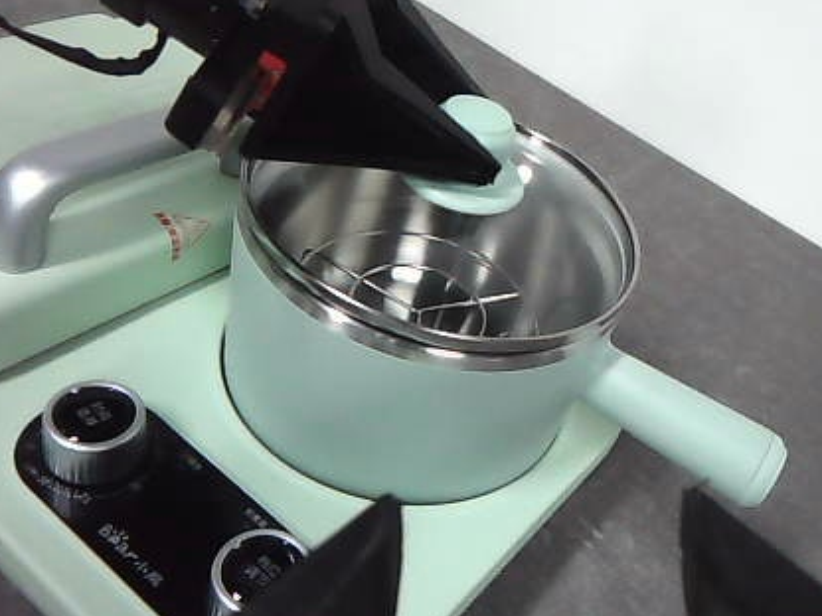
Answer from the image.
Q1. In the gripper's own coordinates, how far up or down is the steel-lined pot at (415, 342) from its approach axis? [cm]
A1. The gripper's vertical error to the steel-lined pot at (415, 342), expressed in its own frame, is 4.5cm down.

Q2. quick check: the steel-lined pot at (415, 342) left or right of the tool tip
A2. Measured against the claw, the steel-lined pot at (415, 342) lies left.

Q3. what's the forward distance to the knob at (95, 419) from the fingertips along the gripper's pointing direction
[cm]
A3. In the gripper's forward direction, the gap from the tips to the knob at (95, 419) measures 17.3cm.

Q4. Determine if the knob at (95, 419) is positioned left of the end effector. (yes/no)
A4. yes

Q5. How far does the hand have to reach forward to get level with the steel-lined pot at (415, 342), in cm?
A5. The steel-lined pot at (415, 342) lies ahead of the gripper tips, along the gripper axis, by 16.8cm.

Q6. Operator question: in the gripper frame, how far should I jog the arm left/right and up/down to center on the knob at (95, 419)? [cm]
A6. The alignment correction needed for the knob at (95, 419) in gripper coordinates is 15.5cm left and 7.7cm down.

